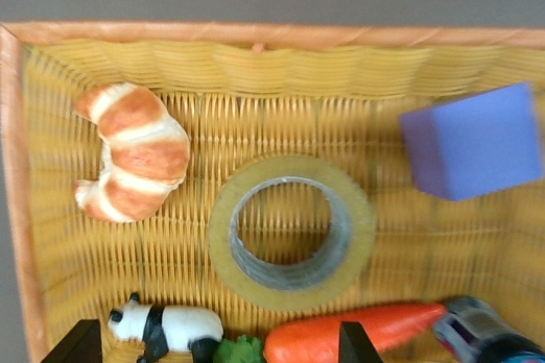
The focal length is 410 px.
If the photo is rotated 180 degrees, on which side of the tape does the croissant appear, left or right? Answer: right
To grab the croissant from the side while staying clear of the tape, approach from its left or right side, camera's view? Answer: left
